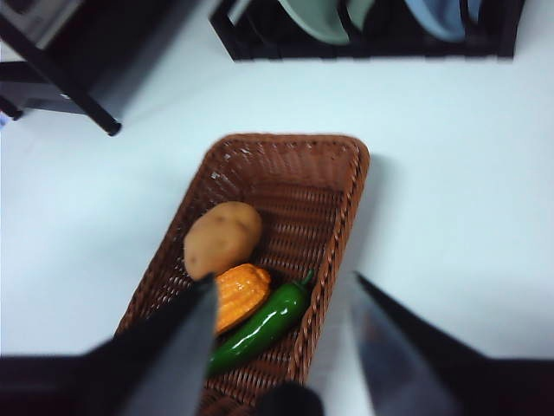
Q1. I'd like the distance from the camera to the bumpy orange corn seen at (238, 295). Give it in centimetres.
A1. 34.3 centimetres.

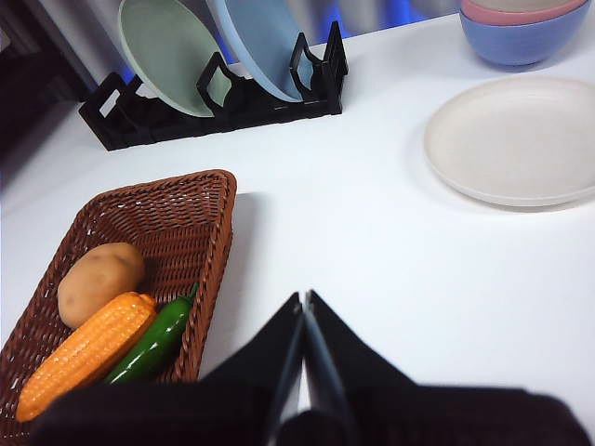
Q2. I'd like the distance from the camera to the basket seen at (196, 199). Give it in centimetres.
A2. 47.4 centimetres.

